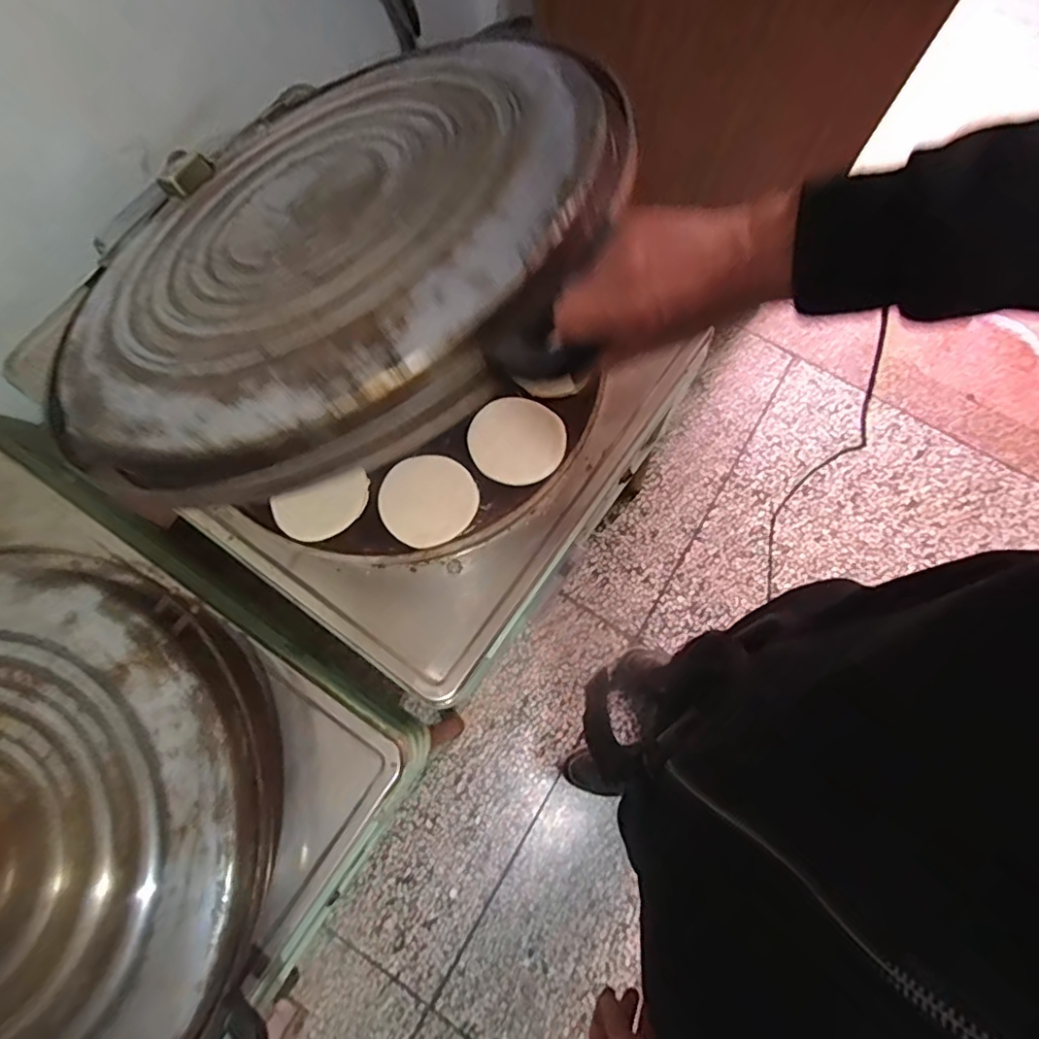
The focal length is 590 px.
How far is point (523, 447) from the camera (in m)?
0.73
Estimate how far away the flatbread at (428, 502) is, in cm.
71.7
